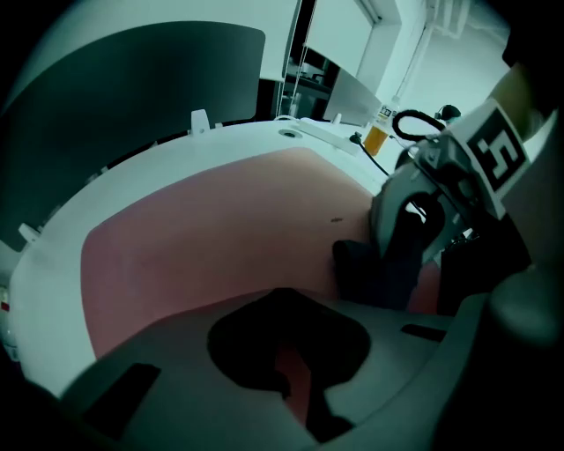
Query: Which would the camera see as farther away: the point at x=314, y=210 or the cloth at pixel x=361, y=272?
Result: point at x=314, y=210
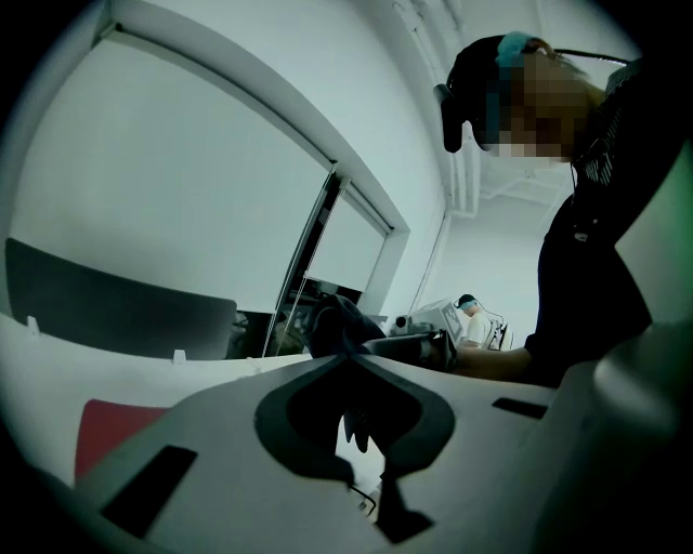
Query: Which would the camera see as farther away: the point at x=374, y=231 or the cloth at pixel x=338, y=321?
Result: point at x=374, y=231
